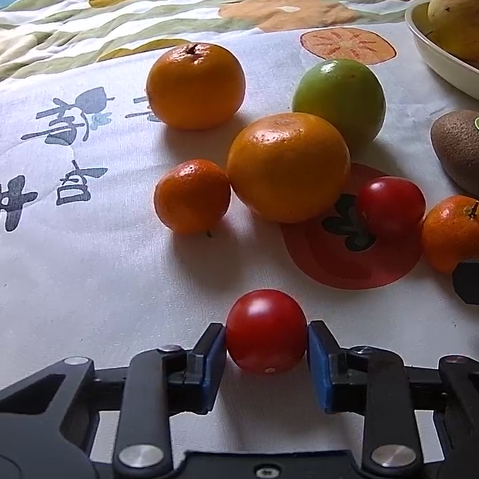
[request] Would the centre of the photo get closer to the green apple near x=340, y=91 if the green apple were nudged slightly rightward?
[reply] no
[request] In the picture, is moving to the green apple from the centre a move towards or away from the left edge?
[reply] away from
